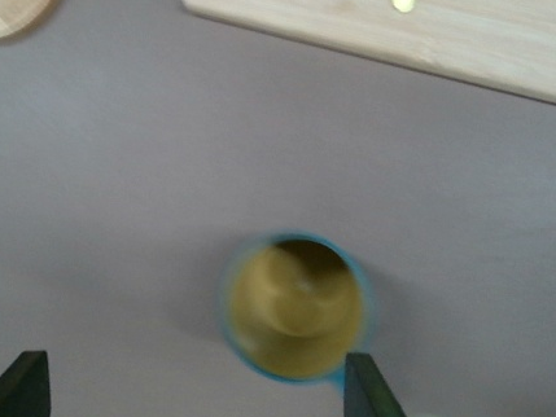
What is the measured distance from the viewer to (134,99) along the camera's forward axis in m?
0.393

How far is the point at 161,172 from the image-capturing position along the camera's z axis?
15.24 inches

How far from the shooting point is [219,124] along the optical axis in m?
0.385

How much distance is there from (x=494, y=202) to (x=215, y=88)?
0.716 ft

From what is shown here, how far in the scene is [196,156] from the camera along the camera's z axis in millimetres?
385

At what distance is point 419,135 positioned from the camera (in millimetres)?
371

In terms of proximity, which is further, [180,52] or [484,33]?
[180,52]

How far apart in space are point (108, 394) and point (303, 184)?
22.1 centimetres

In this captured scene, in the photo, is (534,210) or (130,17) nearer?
(534,210)

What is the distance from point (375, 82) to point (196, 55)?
139mm

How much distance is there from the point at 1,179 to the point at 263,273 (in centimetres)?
23.4

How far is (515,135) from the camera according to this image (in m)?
0.364

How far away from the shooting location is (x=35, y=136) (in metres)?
0.399

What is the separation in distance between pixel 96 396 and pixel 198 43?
11.37 inches

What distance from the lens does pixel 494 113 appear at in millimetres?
367

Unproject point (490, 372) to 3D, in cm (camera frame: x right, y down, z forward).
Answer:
(14.3, 11.1, 35.7)

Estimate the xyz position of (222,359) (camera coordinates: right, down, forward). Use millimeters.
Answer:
(-42, 112, 374)

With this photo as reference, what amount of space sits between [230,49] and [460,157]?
18.9 centimetres

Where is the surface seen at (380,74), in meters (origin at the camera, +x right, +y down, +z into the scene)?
(0.075, -0.099, 0.375)

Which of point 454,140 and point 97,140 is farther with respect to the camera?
point 97,140

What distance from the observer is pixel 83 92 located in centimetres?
39.7
